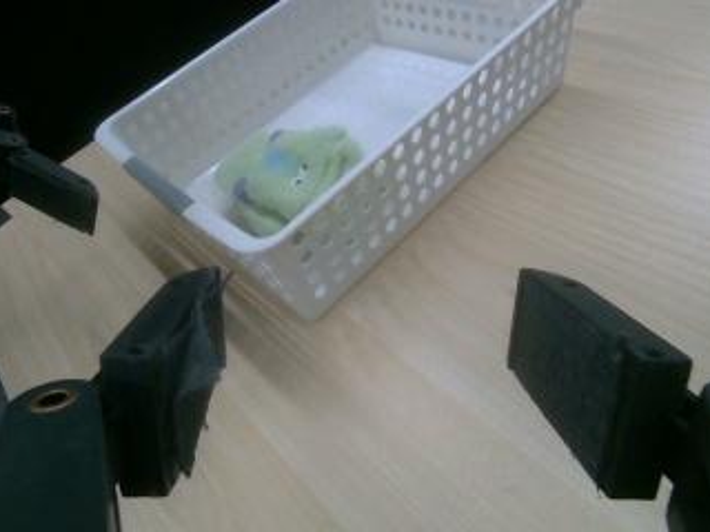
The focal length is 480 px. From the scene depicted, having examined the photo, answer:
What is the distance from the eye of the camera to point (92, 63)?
715mm

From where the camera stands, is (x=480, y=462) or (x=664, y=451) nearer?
(x=664, y=451)

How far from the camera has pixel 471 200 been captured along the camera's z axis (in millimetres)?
321

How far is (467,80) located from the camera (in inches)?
10.47

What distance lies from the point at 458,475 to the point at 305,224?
135 mm

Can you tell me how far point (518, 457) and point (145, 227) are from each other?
1.038 ft

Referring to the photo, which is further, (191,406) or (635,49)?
(635,49)

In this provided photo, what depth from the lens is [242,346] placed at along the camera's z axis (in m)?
0.29

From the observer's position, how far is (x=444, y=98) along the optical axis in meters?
0.26

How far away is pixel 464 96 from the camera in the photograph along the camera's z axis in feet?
0.91

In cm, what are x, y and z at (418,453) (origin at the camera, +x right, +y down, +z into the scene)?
(3.0, 8.9, 23.1)

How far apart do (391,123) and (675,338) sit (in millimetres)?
248

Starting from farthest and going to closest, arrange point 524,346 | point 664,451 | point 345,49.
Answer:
point 345,49 → point 524,346 → point 664,451

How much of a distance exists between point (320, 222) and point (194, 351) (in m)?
0.17

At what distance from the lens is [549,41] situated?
0.31 meters

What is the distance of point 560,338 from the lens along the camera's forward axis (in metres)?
0.09

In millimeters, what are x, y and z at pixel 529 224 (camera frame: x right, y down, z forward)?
(105, -25, 300)

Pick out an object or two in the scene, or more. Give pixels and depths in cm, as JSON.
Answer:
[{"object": "toy", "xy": [289, 174], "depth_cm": 31.5}]
